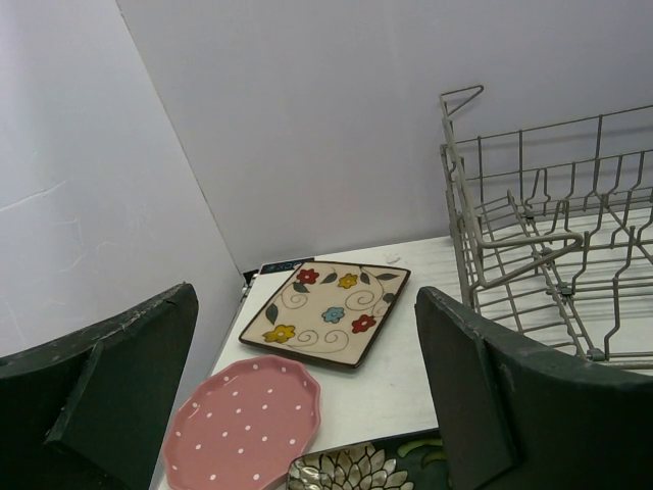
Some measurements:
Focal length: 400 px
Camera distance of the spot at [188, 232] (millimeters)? 674
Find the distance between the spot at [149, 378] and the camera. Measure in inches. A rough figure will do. 4
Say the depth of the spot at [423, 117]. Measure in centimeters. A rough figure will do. 63
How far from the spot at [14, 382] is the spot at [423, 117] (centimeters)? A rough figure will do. 65
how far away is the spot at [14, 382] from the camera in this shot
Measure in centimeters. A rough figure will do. 6
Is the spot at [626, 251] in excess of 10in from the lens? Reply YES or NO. YES.
